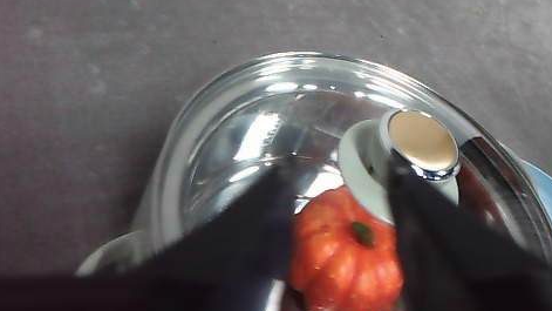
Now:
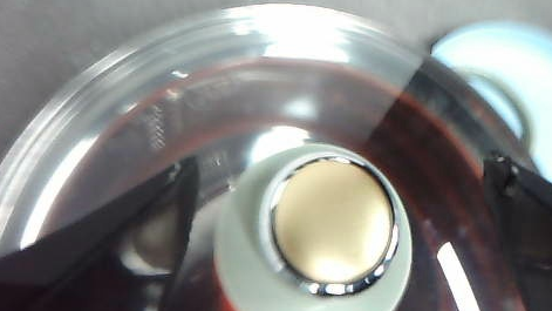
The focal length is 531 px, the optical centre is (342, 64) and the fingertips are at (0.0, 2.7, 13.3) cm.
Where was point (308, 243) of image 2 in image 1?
[409, 145]
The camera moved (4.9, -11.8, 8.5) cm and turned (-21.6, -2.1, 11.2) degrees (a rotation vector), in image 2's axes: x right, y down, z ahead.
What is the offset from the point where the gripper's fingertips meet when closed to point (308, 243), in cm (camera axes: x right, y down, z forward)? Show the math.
In image 1: (409, 145)
Lens distortion: small
Without the rotation = (409, 145) rotated by (21.6, 2.1, -11.2) degrees = (425, -74)
Shift in y = -74 - 243 = -317 px
Pixels from centre = -74 - 64 = -138 px
Depth = (focal length * move down - pixels from centre * move ahead) / shift = (531 * (-11.8) - (-138) * 8.5) / (-317) = (-6265.8 - (-1173)) / (-317) = -5092.8 / (-317) = 16.1 cm
Right of the camera = (x - centre x) * depth / focal length = (308 - 342) * 16.1 / 531 = -1.0 cm
Down from the camera = (y - centre y) * depth / focal length = (243 - 64) * 16.1 / 531 = 5.4 cm
From the fingertips = (right, down, depth) - fingertips = (-1.0, 5.4, 16.1) - (0.0, 2.7, 13.3) = (-1.0, 2.7, 2.8) cm
Between the fingers? no
